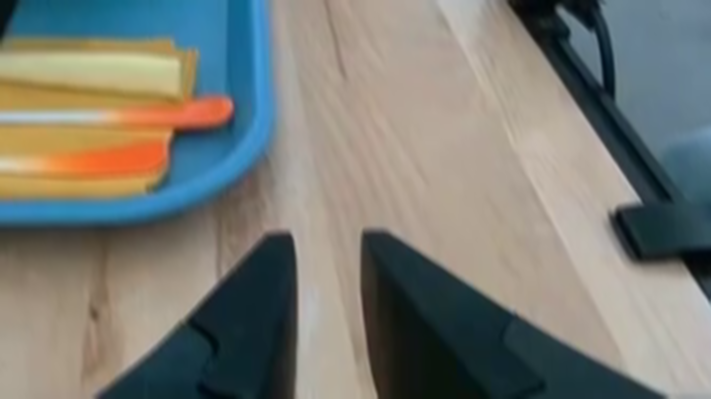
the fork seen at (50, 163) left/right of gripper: left
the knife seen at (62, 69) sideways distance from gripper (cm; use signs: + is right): -10.6
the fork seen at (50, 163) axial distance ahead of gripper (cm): 17.3
